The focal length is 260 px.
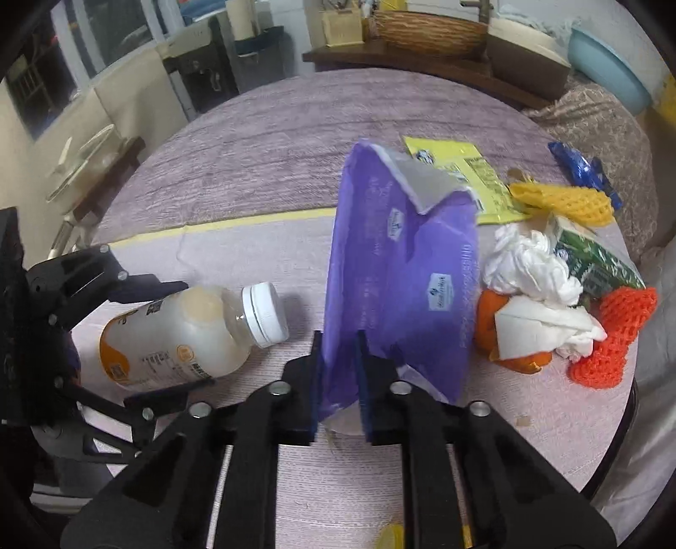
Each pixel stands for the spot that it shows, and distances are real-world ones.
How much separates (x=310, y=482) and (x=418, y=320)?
0.424 feet

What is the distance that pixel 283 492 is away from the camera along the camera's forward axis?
12.6 centimetres

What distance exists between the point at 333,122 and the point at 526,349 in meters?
0.352

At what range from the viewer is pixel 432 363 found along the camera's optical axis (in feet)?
0.425

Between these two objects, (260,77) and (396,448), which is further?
(260,77)

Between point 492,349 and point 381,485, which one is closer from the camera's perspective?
point 381,485

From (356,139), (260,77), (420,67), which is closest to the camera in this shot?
(356,139)

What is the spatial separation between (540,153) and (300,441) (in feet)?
1.385

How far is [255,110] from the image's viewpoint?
0.396 metres

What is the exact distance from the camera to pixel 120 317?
126 mm

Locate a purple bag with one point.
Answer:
[402,270]

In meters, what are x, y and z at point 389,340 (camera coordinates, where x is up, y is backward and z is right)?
(-0.037, -0.136, 0.027)

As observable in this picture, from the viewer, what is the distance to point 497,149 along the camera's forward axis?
0.265 meters

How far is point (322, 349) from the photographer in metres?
0.106

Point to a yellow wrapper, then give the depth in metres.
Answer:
(456, 165), 0.243 metres

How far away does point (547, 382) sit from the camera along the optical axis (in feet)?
0.447

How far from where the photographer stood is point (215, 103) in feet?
2.481

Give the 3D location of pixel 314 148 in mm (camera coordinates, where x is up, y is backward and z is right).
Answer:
(155, -296, -30)

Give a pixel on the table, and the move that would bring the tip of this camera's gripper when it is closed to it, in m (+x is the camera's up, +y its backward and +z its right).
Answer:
(237, 139), offset (0.242, -0.213, -0.158)

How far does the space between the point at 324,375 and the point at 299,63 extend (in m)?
1.052
